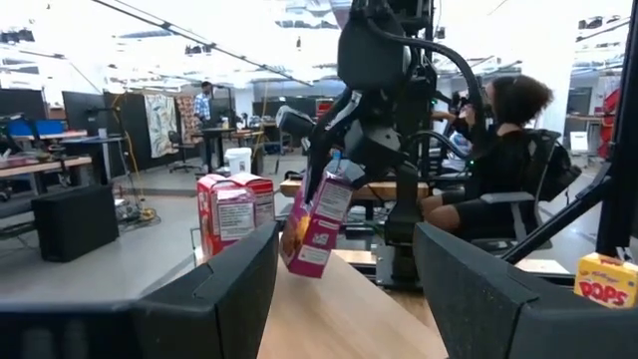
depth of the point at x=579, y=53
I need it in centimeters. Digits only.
440.0

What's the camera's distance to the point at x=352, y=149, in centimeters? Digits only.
33.5

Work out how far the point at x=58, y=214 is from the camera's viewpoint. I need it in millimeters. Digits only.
2627

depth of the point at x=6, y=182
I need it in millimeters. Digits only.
3047

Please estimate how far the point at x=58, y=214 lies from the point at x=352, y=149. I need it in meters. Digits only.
3.189

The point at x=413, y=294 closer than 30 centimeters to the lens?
nope

